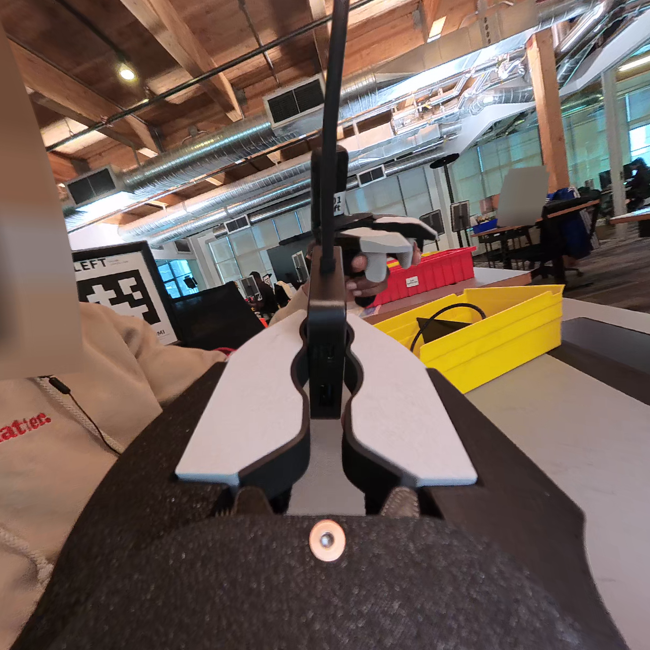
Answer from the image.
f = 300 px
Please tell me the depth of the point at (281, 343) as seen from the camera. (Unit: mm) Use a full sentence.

From the look of it, the point at (281, 343) is 104mm from the camera.

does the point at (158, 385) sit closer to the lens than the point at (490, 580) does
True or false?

false

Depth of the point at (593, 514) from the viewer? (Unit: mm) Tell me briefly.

The camera is separated from the point at (593, 514) by 219mm.

